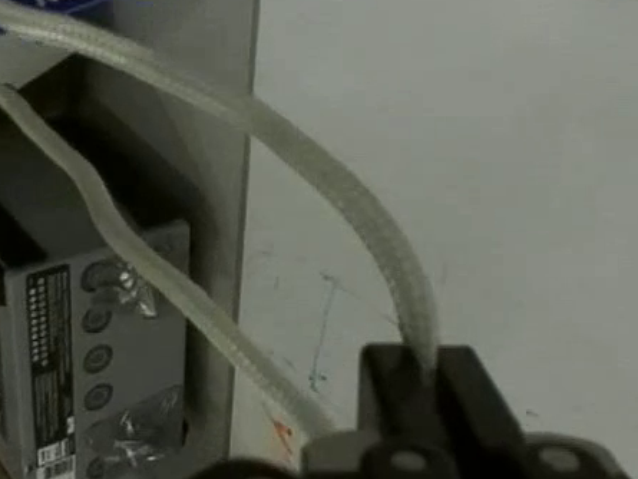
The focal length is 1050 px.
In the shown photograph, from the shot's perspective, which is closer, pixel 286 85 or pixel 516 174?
pixel 516 174

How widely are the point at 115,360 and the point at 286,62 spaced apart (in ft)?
0.86

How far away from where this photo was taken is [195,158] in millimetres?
773

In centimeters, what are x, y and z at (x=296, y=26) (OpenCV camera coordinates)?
(-1.5, -12.6, 63.0)

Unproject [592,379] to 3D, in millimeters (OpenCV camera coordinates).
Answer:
(130, 67, 514)

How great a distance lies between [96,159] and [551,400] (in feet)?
1.39

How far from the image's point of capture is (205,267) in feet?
2.63

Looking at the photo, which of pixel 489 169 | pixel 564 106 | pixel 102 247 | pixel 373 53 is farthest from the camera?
pixel 102 247

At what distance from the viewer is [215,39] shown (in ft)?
2.30

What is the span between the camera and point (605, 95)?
464 mm

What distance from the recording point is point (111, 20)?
0.81 m

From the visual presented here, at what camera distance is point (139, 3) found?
77.3 cm

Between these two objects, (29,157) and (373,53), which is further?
(29,157)

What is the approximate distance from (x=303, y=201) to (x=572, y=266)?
21.6 centimetres

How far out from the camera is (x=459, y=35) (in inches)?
20.63

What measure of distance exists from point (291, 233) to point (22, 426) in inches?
9.68

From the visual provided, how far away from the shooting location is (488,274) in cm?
55.4

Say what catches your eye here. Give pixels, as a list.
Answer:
- white rope [298, 151]
